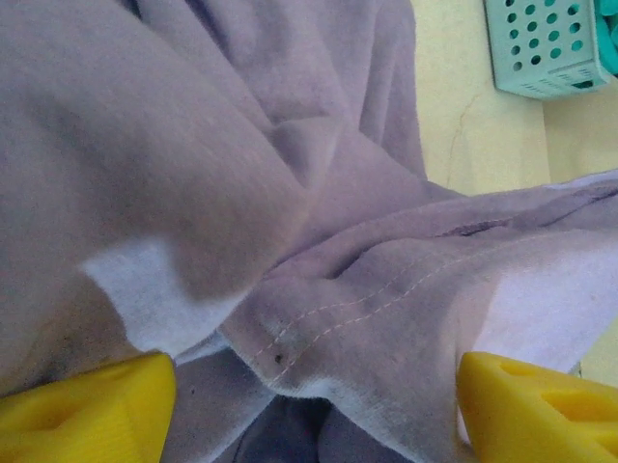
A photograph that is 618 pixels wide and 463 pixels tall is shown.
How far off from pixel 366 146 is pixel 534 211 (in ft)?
0.22

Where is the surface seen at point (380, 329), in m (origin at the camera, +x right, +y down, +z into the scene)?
(0.017, 0.023, 0.090)

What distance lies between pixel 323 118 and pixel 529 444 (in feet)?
0.31

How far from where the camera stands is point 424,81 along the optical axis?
10.71 inches

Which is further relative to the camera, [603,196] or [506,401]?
[603,196]

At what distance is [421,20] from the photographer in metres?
0.28

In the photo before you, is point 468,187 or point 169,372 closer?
point 169,372

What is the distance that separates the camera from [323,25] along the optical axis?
0.14m

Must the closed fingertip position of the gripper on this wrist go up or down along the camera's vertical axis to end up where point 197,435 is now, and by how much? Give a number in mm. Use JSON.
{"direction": "down", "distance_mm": 20}

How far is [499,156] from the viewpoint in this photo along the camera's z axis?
14.70 inches

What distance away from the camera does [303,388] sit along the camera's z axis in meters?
0.09

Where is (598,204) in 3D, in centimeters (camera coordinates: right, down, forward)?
(10.7, -1.0, 14.0)

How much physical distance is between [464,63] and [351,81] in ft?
0.78

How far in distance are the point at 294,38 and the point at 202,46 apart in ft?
0.10

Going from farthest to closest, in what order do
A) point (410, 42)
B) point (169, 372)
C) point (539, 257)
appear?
point (410, 42), point (539, 257), point (169, 372)

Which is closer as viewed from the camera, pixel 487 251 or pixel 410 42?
pixel 487 251

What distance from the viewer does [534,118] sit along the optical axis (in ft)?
1.54

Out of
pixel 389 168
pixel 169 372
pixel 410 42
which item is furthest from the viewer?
pixel 410 42

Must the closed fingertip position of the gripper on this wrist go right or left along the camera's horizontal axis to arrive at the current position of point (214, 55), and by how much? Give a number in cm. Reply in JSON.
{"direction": "left", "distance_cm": 2.7}

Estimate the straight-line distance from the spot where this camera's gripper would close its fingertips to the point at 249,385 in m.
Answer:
0.03

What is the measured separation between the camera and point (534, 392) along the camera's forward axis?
0.227 feet

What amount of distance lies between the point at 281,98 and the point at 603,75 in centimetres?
35.8

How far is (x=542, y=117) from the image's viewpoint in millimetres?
496

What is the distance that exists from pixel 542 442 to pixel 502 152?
374mm

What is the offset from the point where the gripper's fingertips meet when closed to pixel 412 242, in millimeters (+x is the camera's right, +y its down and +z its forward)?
(29, -31, 19)

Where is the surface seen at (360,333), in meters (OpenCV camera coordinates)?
(0.012, 0.024, 0.089)

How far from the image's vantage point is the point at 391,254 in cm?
10.8
